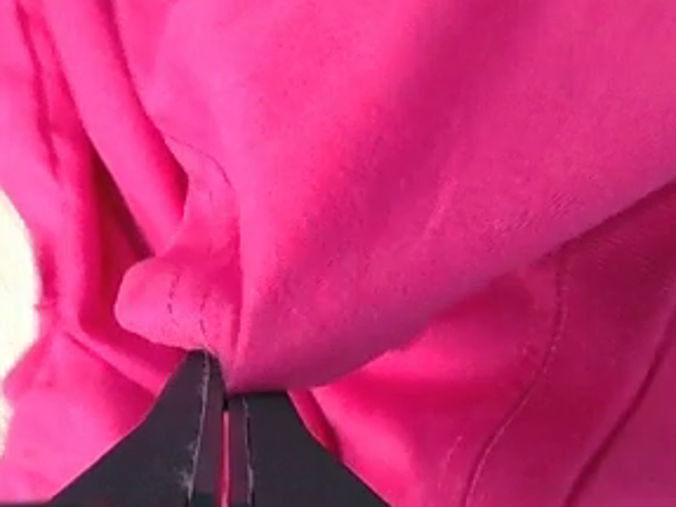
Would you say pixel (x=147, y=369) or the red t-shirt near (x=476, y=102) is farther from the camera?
pixel (x=147, y=369)
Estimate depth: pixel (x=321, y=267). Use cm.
13.2 centimetres
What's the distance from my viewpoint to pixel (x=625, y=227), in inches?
6.2 inches
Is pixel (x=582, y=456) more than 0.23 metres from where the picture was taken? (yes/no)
no
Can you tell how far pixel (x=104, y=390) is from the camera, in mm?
216 millimetres
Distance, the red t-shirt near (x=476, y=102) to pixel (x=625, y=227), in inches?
1.4 inches
